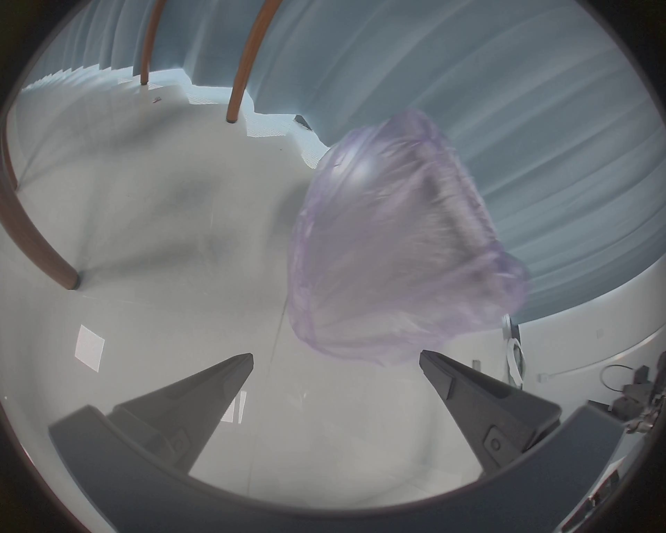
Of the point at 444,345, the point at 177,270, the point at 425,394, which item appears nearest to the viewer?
the point at 177,270

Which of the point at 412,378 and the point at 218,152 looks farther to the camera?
the point at 412,378

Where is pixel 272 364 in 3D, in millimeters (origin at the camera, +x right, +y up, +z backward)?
(-93, -148, -247)

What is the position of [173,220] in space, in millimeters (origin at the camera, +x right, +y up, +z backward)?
(-235, 69, -206)

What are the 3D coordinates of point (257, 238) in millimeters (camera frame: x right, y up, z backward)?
(-119, 46, -268)

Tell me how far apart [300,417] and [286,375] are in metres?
0.07

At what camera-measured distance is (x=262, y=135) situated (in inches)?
13.56

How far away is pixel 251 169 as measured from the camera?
300mm

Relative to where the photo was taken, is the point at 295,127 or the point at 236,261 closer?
the point at 236,261

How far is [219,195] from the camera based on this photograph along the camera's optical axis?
25.2 cm

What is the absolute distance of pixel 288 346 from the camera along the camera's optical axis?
270 millimetres

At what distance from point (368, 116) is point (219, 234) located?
1.364ft

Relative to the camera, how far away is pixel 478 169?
16.08 inches

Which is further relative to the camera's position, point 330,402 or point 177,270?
point 330,402

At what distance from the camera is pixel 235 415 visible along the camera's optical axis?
18.9cm

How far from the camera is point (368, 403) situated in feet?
0.97

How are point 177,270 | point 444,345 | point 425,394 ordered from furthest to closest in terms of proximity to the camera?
point 444,345
point 425,394
point 177,270

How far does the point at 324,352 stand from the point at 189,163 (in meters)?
0.41

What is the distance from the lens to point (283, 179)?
334mm

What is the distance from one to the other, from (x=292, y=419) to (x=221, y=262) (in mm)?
263

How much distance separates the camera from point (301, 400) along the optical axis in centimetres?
24.5

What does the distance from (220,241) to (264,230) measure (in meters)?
0.07

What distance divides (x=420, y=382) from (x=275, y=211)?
0.52 m
